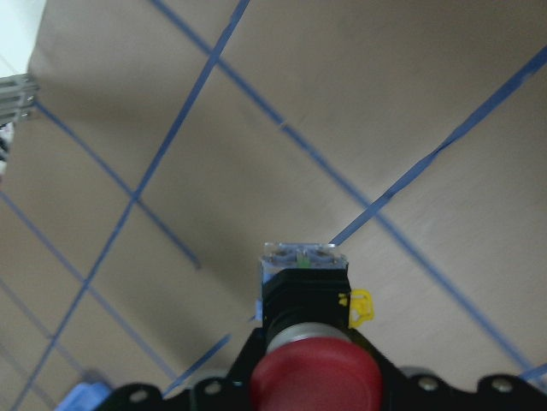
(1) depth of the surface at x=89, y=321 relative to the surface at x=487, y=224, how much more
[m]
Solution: about 0.180 m
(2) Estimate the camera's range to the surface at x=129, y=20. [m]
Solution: about 0.433 m
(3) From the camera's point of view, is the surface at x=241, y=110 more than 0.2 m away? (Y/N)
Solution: Y
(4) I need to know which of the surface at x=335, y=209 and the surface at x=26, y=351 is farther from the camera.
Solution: the surface at x=26, y=351
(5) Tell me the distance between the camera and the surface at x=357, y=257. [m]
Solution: about 0.415 m
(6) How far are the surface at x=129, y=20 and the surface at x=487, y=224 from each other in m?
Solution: about 0.424 m
